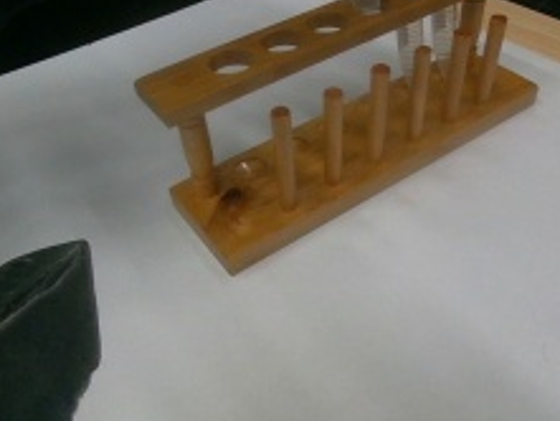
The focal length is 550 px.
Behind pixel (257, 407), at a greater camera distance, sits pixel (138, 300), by 4.8 cm.
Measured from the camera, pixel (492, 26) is 31.0 cm away.
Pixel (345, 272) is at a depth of 27.9 cm.
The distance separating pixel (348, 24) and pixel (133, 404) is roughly 21.5 cm.
